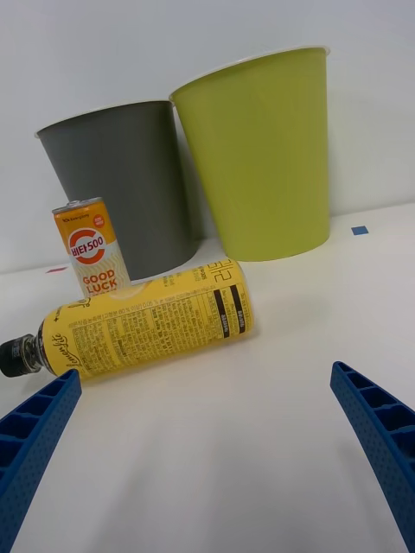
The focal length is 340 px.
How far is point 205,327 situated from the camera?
0.26 m

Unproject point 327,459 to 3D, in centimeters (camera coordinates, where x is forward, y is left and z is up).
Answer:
(16.8, -6.0, -9.1)

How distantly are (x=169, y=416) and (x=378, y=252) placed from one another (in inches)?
11.92

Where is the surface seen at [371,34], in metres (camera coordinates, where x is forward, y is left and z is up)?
(0.468, -0.230, 0.339)

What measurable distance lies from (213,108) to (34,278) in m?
0.49

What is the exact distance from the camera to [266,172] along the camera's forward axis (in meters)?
0.40

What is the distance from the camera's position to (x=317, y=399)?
0.673 feet

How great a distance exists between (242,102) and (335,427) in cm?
32.8

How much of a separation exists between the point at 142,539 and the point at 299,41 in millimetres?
592

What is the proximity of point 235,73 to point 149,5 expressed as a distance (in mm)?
268

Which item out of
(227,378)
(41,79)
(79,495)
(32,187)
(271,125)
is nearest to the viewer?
(79,495)

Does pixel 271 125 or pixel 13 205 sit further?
pixel 13 205

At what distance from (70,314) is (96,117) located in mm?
268

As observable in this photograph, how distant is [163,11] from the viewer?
0.50m

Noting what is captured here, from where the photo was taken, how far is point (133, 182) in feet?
1.48

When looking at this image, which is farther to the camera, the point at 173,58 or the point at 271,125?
the point at 173,58

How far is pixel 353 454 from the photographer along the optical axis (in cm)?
16.7

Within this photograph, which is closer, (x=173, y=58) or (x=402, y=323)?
(x=402, y=323)

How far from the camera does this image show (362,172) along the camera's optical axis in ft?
1.78

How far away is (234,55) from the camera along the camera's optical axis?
0.51m

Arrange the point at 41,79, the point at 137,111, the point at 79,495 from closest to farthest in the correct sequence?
the point at 79,495
the point at 137,111
the point at 41,79

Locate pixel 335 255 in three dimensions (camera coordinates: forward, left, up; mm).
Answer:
(411, -157, 27)

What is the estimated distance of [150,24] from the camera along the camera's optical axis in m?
0.51
